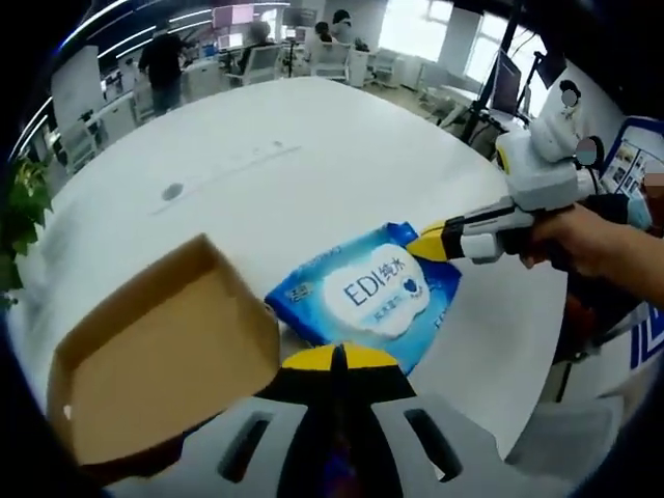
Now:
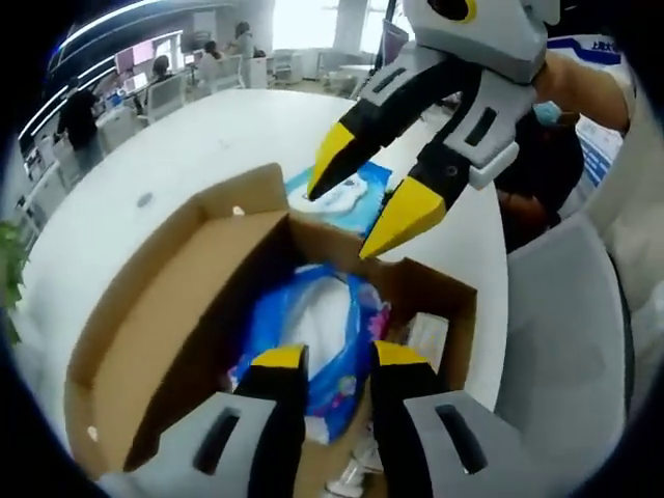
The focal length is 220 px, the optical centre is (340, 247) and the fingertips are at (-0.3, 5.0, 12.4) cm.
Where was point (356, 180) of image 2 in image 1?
[419, 282]
